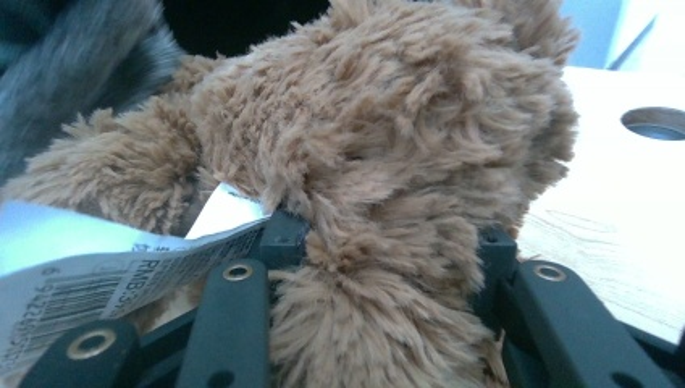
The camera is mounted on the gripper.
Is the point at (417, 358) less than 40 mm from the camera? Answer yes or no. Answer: No.
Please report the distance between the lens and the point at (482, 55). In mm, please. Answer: 68 mm.
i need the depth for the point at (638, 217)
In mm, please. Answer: 203 mm.
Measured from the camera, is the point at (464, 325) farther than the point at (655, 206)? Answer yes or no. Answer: No.
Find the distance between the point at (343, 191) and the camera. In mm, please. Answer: 73 mm.
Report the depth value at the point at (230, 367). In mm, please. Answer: 48 mm.
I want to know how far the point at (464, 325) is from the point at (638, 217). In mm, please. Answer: 199 mm.
